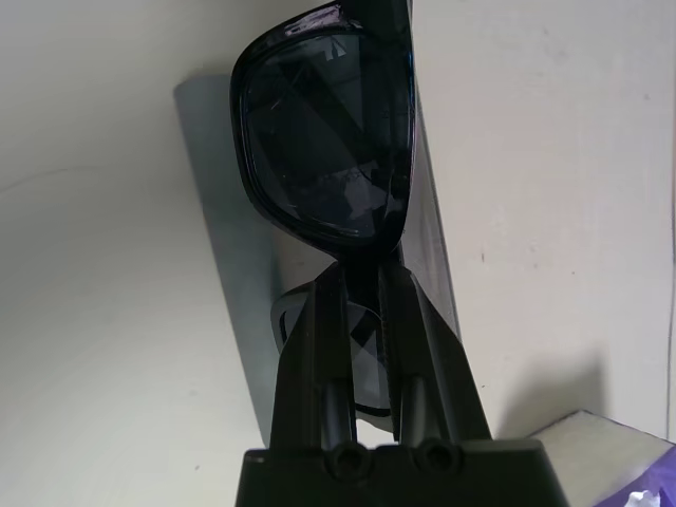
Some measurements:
**How far is the spot at x=100, y=358 beyond the spot at x=369, y=21 as seen from the camera in metres?**
0.056 meters

**Looking at this photo, what's the depth of the spot at x=255, y=383 in metres?**
0.196 meters

**Does the spot at x=354, y=462 lie beyond 0.03 meters of the camera? Yes or no?**
yes

